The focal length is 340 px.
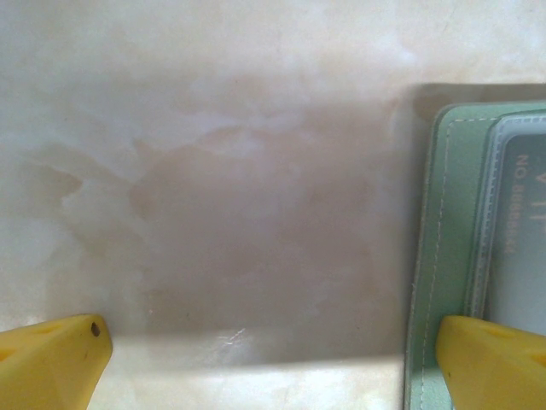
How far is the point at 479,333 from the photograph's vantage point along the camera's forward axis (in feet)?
0.26

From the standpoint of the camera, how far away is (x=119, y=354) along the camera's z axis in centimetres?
9.3

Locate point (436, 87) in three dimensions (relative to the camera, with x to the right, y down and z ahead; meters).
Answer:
(0.042, -0.030, 0.083)

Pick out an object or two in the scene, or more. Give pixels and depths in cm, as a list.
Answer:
- card holder (439, 256): 8.5 cm

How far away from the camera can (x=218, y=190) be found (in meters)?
0.09

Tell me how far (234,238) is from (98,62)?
0.05m

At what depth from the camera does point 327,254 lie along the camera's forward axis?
0.09 metres

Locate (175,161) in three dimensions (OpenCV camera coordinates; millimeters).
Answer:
(-23, -12, 83)

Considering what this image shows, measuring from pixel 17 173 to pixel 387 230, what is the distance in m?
0.10

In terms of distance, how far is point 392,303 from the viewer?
95 mm

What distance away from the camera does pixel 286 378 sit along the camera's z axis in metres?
0.10

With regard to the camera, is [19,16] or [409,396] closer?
[19,16]

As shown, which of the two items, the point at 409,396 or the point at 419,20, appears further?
the point at 409,396

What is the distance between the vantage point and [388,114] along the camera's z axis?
0.08 metres

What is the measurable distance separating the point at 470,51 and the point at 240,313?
0.293 ft

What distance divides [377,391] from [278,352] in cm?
3.4

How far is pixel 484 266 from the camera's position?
3.35 inches
